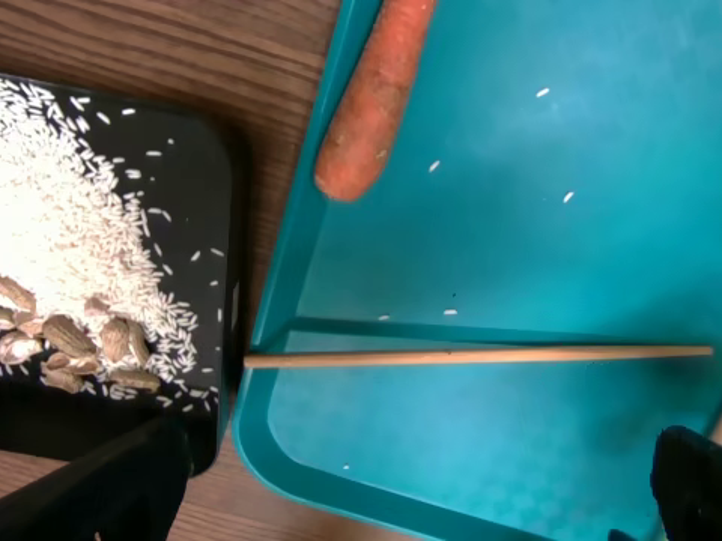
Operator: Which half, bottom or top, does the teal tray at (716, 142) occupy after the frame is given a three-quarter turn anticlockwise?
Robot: bottom
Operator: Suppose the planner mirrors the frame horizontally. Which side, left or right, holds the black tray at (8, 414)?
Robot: right
